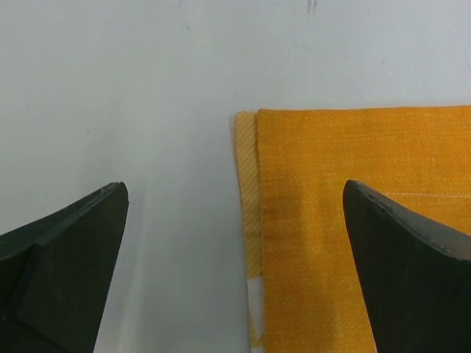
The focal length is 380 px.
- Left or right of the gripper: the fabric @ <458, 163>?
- right
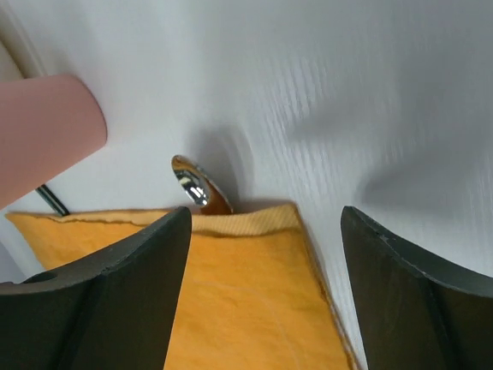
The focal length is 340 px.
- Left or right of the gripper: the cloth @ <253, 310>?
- left
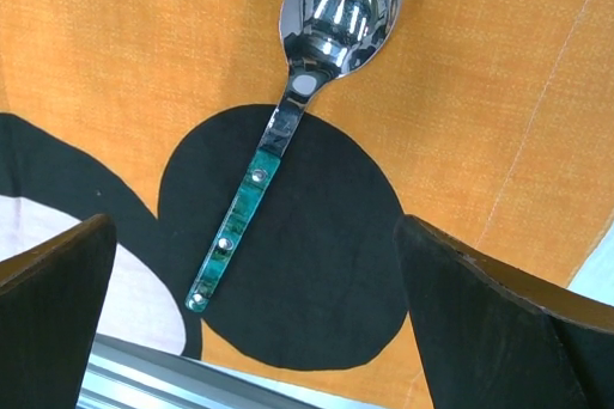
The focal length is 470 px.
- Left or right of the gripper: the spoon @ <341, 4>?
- right
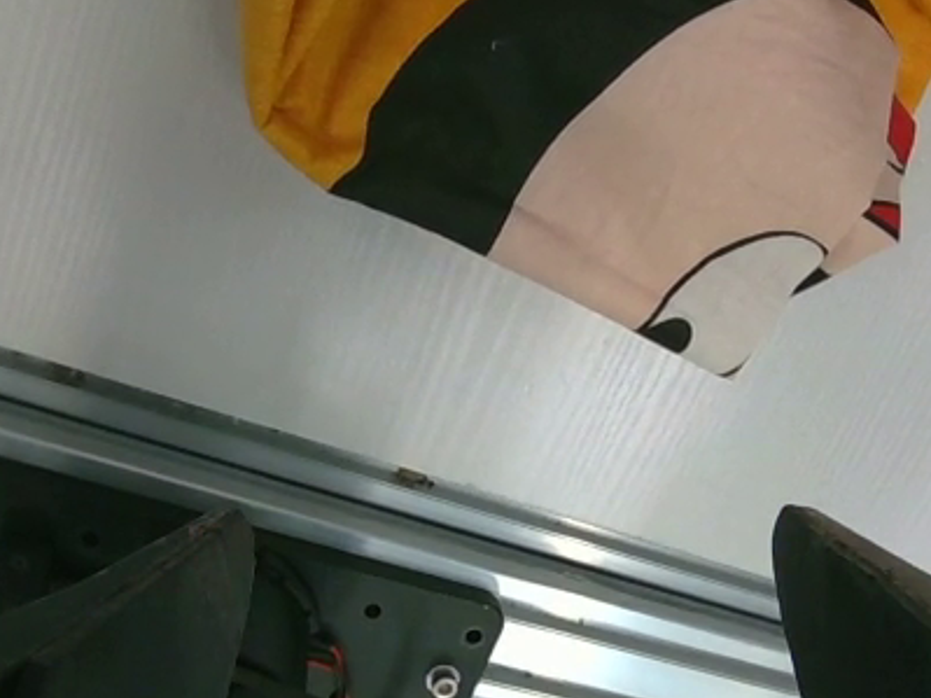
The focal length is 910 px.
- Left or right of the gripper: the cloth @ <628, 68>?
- right
